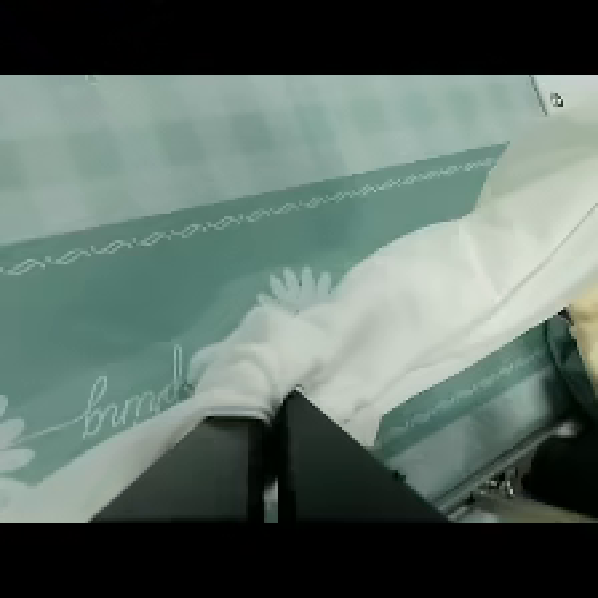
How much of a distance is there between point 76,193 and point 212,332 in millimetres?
149

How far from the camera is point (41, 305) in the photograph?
448 mm

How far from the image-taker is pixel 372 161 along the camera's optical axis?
2.201 feet

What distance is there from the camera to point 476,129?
78.5 centimetres

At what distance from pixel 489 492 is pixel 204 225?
378mm

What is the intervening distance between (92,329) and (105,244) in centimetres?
6.9

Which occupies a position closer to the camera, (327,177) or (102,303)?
(102,303)

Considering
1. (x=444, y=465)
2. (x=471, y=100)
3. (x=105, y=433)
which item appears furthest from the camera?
(x=471, y=100)

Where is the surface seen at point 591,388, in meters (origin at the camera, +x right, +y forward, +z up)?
(0.354, 0.726, -0.090)

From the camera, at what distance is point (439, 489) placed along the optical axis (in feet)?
1.982

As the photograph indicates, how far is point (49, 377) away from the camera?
1.440ft

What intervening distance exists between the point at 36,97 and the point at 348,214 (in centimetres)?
29.9

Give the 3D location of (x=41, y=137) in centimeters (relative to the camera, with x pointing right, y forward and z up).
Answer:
(-17.9, 48.5, 13.0)

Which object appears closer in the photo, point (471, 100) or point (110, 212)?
point (110, 212)

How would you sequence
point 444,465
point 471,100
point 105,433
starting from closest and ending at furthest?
point 105,433 → point 444,465 → point 471,100

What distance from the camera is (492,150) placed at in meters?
0.791

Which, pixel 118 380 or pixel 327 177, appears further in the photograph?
pixel 327 177

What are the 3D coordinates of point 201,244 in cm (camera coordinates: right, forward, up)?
(-6.4, 53.3, 5.4)

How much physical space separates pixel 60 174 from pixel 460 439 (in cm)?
44.2

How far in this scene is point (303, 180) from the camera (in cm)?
61.3

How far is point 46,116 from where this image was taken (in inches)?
19.37

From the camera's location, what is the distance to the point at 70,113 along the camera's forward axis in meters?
0.503

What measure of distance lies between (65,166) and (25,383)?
6.64 inches
